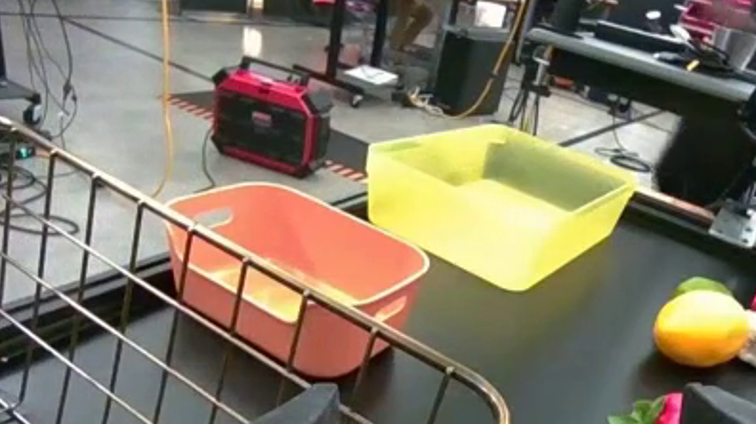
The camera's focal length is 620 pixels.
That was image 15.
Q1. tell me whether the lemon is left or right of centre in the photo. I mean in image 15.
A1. right

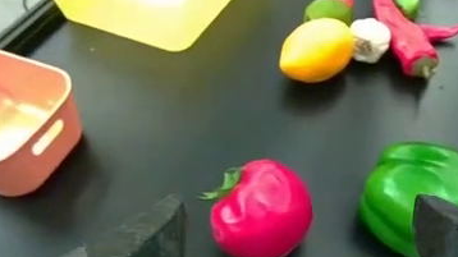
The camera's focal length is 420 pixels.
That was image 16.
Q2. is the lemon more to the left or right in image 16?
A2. right

